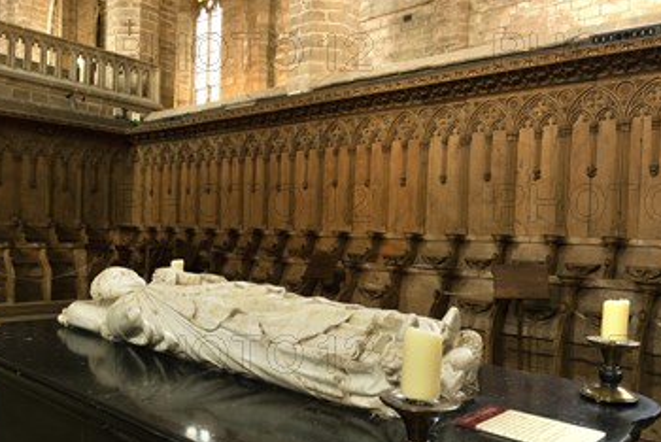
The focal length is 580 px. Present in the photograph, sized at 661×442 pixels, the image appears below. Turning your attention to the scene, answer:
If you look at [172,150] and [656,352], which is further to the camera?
[172,150]

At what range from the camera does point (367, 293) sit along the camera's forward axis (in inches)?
235

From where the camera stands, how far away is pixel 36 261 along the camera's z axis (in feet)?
25.6

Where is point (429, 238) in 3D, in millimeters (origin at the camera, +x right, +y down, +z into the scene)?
(1019, 196, 6117)

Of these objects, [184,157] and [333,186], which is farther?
[184,157]

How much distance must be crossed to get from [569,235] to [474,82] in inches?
70.4

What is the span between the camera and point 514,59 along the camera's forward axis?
5.60 meters

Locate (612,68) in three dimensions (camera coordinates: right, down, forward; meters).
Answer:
(2.39, -1.28, 5.18)

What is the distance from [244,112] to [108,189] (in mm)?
3450

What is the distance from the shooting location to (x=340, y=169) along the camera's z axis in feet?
23.3

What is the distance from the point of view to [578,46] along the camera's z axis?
17.7 feet

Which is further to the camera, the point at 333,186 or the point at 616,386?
the point at 333,186

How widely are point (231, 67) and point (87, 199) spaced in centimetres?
615

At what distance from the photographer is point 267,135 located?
8.02m

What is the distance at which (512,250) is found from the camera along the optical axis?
18.1ft

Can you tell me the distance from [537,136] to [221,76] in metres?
11.0

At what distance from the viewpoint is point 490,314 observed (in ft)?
16.1

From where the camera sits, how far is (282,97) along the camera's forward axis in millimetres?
7814

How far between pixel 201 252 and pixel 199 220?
104 centimetres

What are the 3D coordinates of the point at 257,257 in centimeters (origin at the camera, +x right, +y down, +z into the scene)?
(-90, 46, 706)

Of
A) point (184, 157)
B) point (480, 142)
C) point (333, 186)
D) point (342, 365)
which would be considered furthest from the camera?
point (184, 157)

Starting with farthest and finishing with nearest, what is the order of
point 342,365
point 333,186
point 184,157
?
1. point 184,157
2. point 333,186
3. point 342,365

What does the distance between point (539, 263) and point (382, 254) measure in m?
1.89
